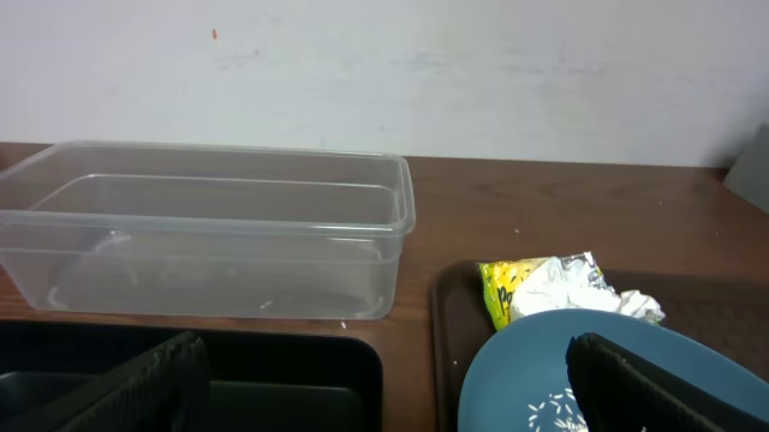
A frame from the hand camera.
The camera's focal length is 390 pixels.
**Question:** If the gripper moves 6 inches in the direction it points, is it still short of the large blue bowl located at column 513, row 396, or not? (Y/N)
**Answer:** N

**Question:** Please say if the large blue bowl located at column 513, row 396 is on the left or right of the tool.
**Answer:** right

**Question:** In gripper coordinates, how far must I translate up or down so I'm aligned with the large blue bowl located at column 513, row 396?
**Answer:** 5.7 inches down

